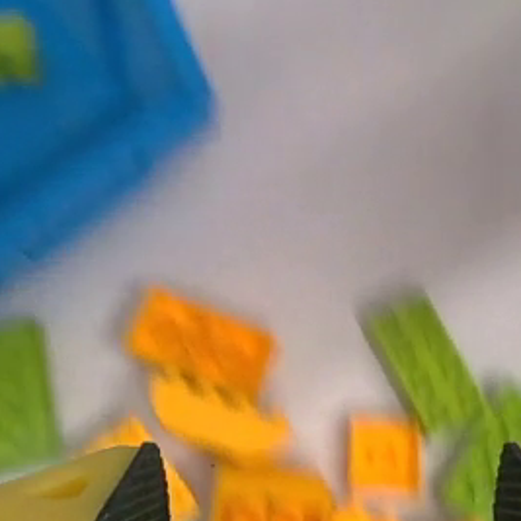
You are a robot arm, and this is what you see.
Operator: In this wrist-camera shot, is the small green lego at pixel (10, 350) to the right or the left of the orange lego at pixel (180, 334)?
Robot: left
Operator: Is the width of the orange lego at pixel (180, 334) shorter than 0.014 m?
Robot: No.
